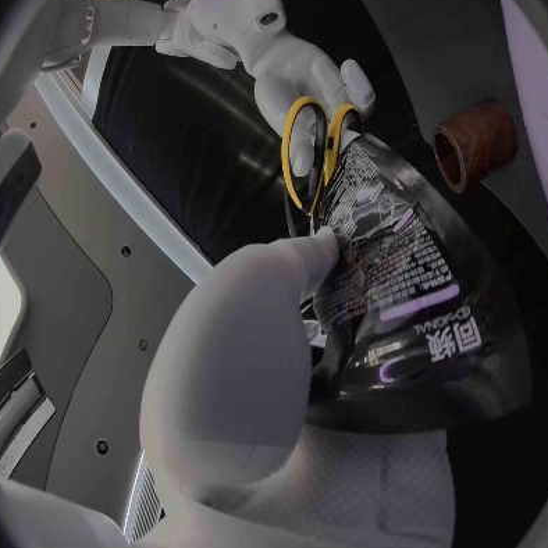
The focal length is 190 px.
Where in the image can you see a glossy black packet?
[406, 292]

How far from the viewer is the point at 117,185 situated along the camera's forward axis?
1123mm

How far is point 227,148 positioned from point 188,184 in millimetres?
386

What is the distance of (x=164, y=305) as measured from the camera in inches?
48.80

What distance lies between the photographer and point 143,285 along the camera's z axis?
116.5cm

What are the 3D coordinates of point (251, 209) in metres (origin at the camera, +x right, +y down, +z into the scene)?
(-0.161, -0.360, 1.282)

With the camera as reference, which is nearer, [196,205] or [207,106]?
[207,106]

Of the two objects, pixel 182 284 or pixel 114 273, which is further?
pixel 182 284

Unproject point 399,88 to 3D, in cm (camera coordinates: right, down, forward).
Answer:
(65.5, -79.8, 68.4)

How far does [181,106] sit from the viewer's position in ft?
3.039

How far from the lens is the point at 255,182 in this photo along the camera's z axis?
1.167 meters

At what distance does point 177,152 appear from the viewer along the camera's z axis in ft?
3.624

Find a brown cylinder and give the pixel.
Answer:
[477,145]

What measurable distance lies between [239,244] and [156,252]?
2.145 feet

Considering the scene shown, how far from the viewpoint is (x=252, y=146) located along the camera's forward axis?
1.040 meters

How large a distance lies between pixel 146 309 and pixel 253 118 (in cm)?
119.6

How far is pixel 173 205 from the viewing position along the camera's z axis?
1.358 m

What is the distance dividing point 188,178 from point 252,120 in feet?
1.880
